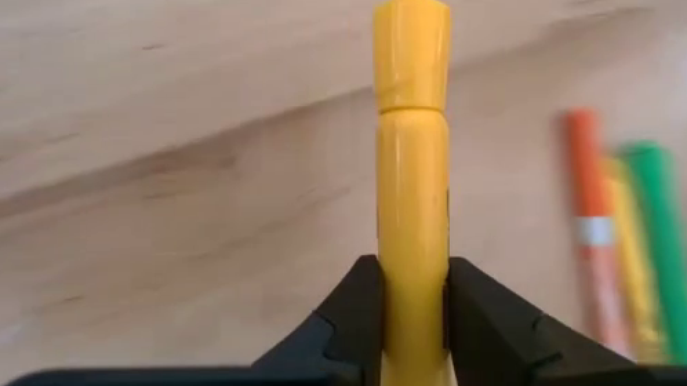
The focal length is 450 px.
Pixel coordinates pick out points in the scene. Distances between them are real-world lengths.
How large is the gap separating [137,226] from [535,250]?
5.99 inches

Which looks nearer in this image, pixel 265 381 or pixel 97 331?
pixel 265 381

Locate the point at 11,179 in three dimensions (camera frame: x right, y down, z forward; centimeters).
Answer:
(-9.1, -0.3, 12.8)

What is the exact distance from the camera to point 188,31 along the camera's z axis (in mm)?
142

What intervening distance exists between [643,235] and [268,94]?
0.174 metres

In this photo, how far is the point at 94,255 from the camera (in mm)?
134

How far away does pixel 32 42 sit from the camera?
130 mm

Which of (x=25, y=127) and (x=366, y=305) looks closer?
(x=366, y=305)

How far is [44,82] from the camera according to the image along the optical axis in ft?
0.429

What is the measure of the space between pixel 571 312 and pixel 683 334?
5.7 cm

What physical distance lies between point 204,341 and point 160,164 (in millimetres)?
57

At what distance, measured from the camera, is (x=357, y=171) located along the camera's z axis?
160 millimetres

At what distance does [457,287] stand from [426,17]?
5.7 cm

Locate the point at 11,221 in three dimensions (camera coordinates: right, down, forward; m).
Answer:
(-0.091, 0.008, 0.128)

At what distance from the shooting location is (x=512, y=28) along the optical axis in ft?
0.591

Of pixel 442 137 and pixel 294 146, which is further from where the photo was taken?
pixel 294 146

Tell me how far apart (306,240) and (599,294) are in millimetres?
133

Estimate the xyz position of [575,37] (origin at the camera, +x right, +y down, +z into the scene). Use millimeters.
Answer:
(103, -69, 191)

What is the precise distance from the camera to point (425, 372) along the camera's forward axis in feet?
0.303

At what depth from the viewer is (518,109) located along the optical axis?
0.181 m

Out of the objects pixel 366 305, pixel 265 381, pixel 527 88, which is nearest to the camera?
pixel 265 381

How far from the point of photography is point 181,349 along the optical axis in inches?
5.59

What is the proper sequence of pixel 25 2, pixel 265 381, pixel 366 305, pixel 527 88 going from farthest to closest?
pixel 527 88 > pixel 25 2 > pixel 366 305 > pixel 265 381
